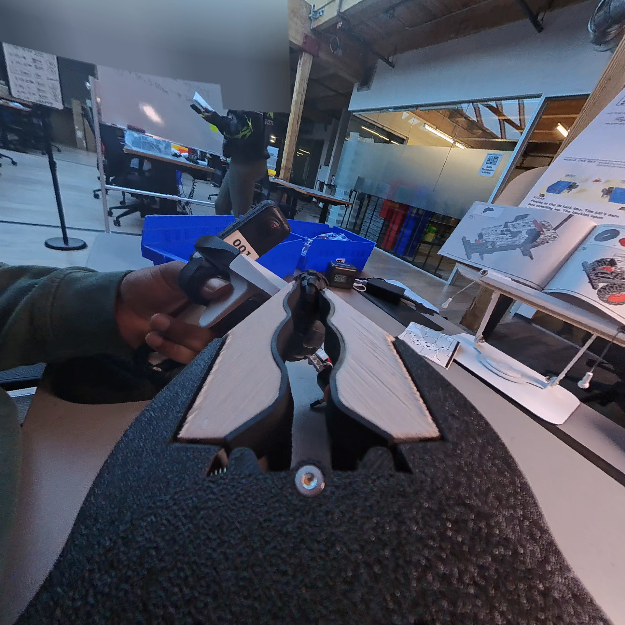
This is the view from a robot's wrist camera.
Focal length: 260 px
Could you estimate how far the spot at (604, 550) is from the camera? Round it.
24 centimetres
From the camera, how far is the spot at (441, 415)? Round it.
7 centimetres
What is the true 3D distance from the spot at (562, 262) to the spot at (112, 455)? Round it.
57 centimetres
